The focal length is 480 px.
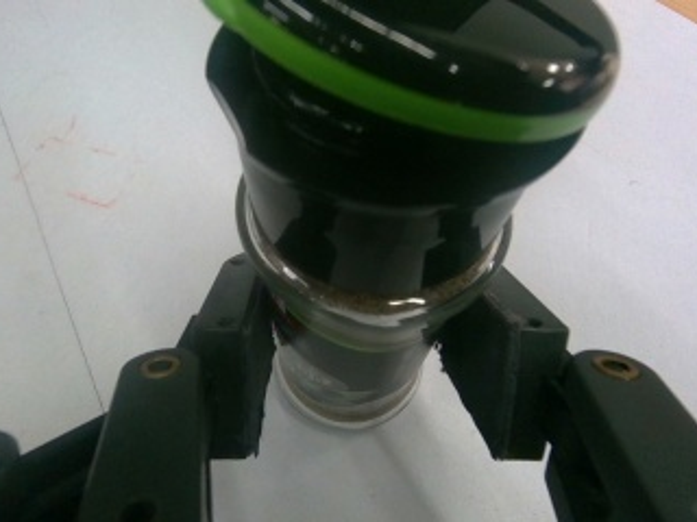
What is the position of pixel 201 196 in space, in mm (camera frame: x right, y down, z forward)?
(-53, -23, 168)

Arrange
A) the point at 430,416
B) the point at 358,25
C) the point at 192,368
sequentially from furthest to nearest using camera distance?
the point at 430,416 → the point at 192,368 → the point at 358,25

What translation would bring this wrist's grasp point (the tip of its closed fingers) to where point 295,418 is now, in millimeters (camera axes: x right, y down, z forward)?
(-16, 37, 18)

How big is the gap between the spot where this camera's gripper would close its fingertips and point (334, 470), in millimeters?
50

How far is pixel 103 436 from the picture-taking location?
0.05 metres

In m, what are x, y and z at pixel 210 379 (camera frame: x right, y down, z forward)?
(-0.021, 0.018, 0.070)

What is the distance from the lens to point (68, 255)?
152 mm

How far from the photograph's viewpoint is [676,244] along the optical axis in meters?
0.17

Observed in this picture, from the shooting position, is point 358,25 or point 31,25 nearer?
point 358,25

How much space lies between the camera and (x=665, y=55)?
220mm

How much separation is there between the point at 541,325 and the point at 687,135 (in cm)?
16.8

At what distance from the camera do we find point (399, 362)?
0.270 ft

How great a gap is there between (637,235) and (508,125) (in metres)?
0.15

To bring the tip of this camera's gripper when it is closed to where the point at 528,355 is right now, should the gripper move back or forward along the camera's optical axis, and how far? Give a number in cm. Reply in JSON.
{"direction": "back", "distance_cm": 3.9}

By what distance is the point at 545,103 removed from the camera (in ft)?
0.14

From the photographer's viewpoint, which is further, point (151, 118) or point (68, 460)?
point (151, 118)

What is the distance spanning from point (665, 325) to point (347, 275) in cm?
13.5

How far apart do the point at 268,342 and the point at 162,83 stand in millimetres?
157

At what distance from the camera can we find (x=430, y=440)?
13.0cm

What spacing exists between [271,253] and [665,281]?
148 mm

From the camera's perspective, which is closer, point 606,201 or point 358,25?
point 358,25

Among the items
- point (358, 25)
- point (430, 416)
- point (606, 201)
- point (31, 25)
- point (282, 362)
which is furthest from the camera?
point (31, 25)

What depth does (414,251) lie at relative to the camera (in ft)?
0.19

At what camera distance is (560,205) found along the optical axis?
0.17 meters

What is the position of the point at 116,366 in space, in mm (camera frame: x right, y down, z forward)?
(-68, 31, 135)

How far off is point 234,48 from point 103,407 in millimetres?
117

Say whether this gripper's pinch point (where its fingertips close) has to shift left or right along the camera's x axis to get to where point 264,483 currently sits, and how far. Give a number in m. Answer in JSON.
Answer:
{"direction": "left", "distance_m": 0.023}
